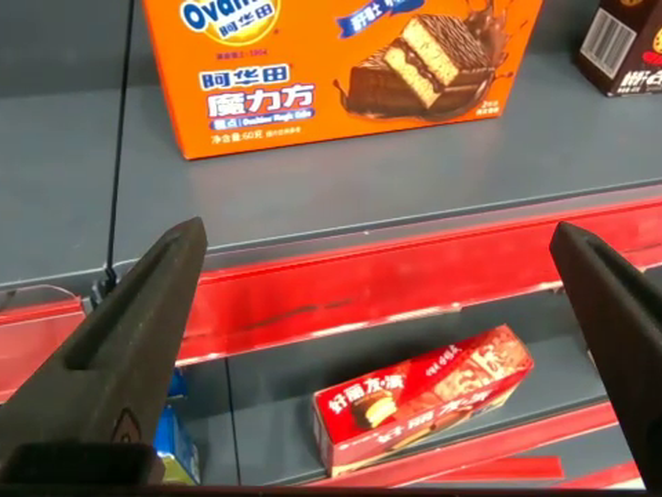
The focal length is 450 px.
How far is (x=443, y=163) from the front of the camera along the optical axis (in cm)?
23.4

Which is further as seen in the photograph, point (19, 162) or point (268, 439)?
point (268, 439)

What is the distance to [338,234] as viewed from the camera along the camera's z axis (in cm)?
20.2

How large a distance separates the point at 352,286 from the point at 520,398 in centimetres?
46.9

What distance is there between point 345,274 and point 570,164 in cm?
13.6

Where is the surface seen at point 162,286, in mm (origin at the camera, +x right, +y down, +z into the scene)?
(-35, 8, 94)

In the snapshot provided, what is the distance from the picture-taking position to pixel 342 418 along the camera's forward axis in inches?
17.78

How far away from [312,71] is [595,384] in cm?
58.1

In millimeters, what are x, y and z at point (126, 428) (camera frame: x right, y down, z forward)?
(-34, 30, 77)

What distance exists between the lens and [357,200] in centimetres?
21.6

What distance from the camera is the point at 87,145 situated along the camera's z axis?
0.774ft

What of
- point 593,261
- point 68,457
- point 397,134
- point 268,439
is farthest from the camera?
point 268,439

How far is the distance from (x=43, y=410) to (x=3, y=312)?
0.482ft

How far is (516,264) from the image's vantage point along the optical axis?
0.225 metres

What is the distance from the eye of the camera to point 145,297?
0.091 metres

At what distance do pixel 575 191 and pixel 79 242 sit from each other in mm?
234

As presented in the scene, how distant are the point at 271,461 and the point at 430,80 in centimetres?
46.0

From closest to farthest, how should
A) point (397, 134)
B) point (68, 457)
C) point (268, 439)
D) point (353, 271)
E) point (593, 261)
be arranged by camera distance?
point (68, 457) < point (593, 261) < point (353, 271) < point (397, 134) < point (268, 439)

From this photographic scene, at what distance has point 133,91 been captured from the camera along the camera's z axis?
10.41 inches

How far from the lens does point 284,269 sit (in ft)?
0.641

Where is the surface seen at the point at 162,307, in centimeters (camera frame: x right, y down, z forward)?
(-3.4, 1.2, 9.3)

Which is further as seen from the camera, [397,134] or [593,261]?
[397,134]

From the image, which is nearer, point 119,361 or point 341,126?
point 119,361
